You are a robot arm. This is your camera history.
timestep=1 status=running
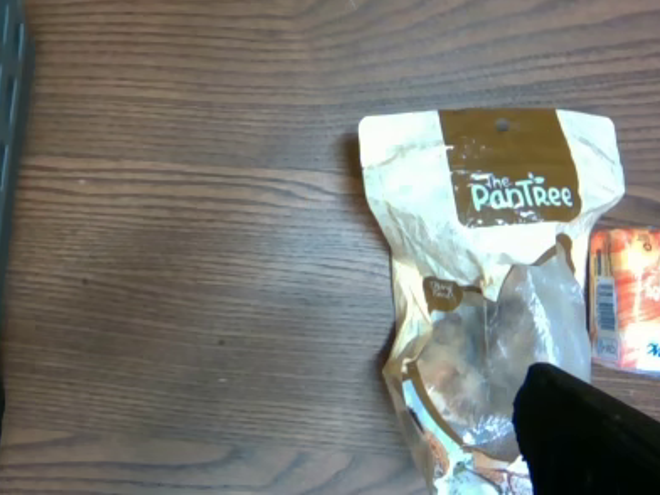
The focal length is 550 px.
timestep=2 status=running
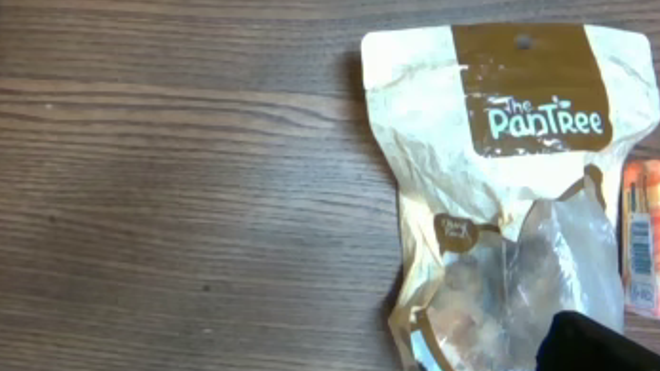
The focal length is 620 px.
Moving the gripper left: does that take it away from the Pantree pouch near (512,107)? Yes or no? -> Yes.
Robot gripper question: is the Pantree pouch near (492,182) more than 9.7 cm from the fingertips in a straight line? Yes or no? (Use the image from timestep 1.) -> Yes.
